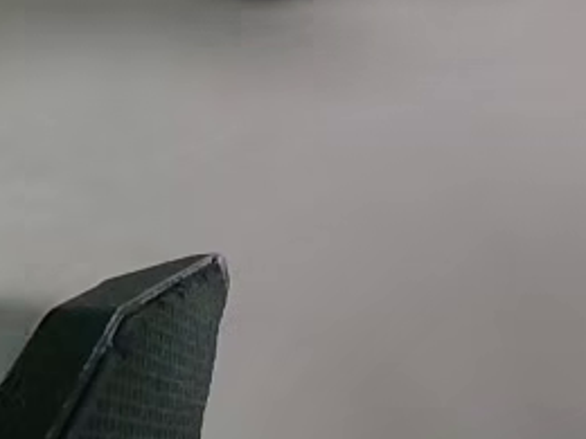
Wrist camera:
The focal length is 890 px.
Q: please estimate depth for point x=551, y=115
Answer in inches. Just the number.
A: 12.9
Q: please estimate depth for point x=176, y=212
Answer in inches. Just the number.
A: 12.0
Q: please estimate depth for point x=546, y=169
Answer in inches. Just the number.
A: 11.9
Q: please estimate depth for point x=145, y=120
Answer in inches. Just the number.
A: 13.7
